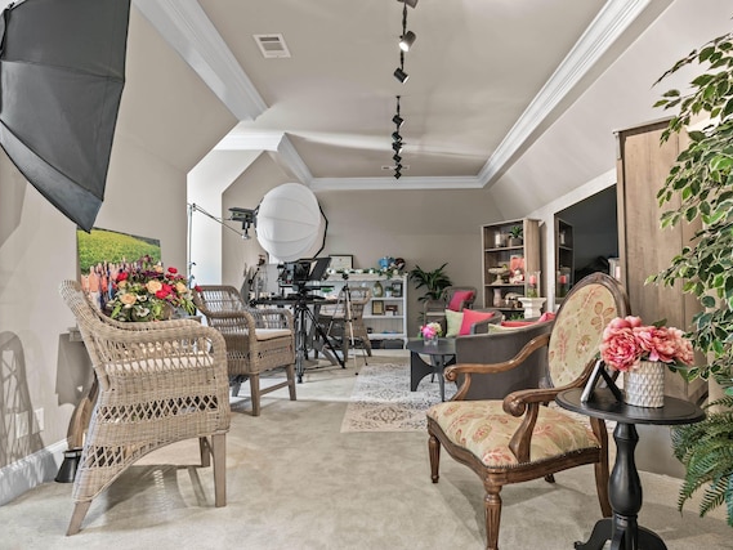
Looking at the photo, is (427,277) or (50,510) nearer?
(50,510)

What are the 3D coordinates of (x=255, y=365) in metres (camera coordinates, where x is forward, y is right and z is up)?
(3.58, -0.79, -0.64)

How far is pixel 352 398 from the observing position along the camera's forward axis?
413 centimetres

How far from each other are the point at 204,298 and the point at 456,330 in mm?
2343

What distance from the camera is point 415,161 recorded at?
21.5 ft

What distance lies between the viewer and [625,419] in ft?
4.39

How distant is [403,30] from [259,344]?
90.3 inches

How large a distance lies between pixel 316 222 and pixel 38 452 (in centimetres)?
253

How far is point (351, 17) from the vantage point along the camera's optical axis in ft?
9.99

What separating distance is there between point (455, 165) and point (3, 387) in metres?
5.66

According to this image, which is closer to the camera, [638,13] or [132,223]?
[638,13]

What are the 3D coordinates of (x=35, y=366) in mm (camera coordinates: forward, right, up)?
(2383, -1548, -428)

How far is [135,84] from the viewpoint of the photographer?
123 inches

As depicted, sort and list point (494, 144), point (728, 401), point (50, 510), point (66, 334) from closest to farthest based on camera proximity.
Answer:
point (728, 401), point (50, 510), point (66, 334), point (494, 144)

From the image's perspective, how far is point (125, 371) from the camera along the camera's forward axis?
6.59 feet

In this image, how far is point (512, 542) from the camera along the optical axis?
1.76 meters

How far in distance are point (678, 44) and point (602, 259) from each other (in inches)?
185

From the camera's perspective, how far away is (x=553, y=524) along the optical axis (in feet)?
6.20

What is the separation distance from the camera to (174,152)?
393cm

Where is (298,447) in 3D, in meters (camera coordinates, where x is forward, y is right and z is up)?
(2.88, -0.39, -0.99)

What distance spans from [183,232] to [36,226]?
177 cm

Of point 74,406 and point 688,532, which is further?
point 74,406

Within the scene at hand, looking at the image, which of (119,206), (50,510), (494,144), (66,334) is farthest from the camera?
(494,144)
